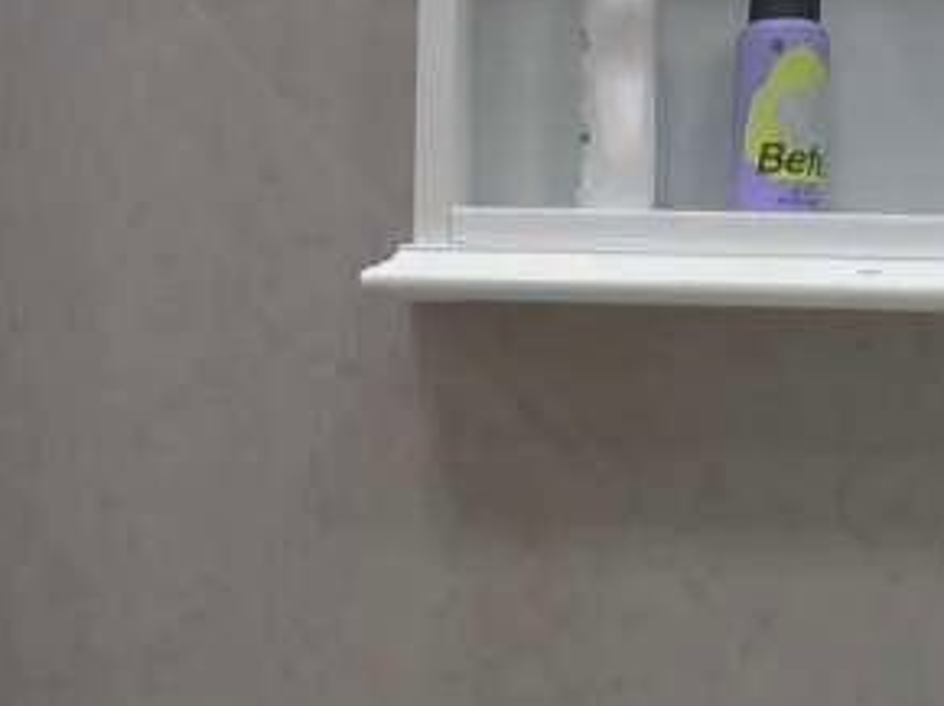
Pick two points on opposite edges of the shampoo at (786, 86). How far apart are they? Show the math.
Physical size: about 4.2 cm
Edges: (737, 86), (828, 86)
Apparent size = 828 - 737 = 91 px
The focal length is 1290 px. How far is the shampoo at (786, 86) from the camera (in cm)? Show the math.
Depth = focal length * physical size / apparent size = 1290 * 4.2 / 91 = 59.5 cm
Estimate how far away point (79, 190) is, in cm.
71.8
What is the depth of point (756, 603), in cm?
69.3
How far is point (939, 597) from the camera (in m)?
0.678
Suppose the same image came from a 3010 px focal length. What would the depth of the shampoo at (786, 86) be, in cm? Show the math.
Depth = focal length * physical size / apparent size = 3010 * 4.2 / 91 = 138.9 cm
